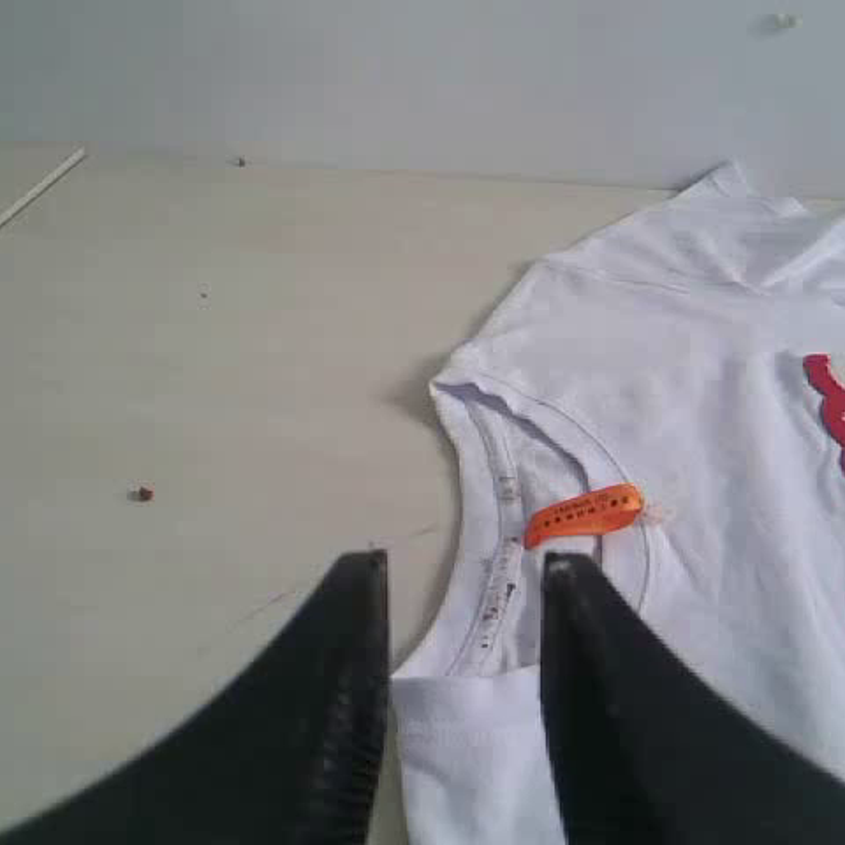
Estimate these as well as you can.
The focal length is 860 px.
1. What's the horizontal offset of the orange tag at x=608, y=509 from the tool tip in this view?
2.3 in right, more or less.
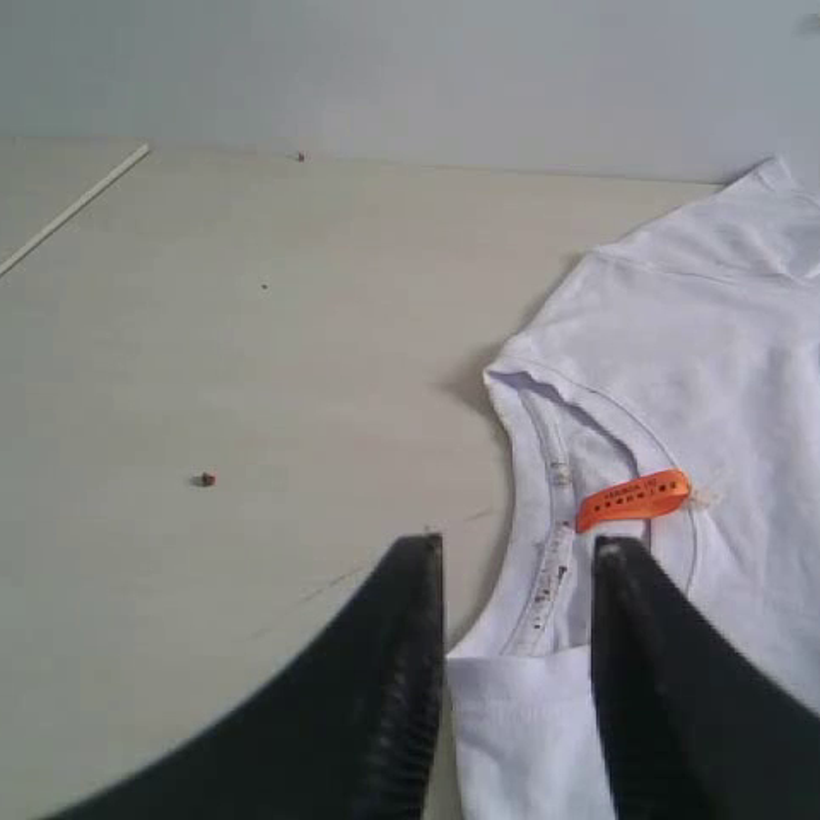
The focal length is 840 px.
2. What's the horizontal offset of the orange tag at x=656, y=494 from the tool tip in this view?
2.3 in right, more or less.
